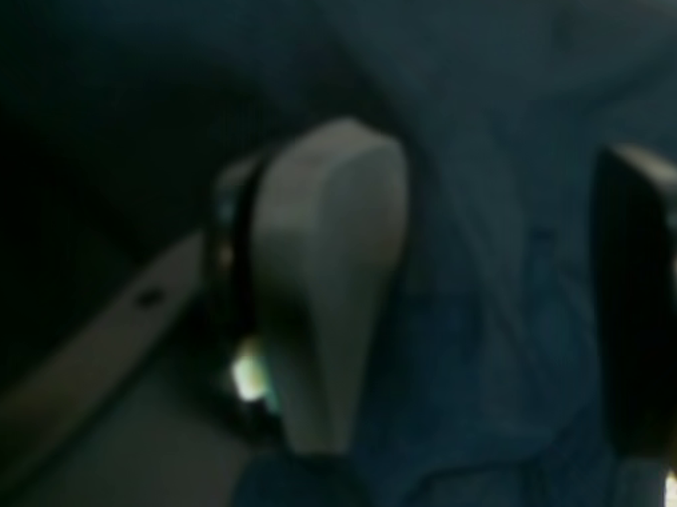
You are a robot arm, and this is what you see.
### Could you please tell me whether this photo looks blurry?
Yes, the photo looks blurry.

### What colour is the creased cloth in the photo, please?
Dark blue

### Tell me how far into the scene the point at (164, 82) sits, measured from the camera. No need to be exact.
~18 cm

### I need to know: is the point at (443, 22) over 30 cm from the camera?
no

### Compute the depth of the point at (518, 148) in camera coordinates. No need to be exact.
~20 cm

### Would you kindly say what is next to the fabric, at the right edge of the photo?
A dark, upright shape

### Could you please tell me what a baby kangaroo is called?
A joey

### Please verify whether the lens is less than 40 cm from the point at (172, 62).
yes

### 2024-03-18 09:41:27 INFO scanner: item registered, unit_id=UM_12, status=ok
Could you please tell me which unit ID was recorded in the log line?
UM_12

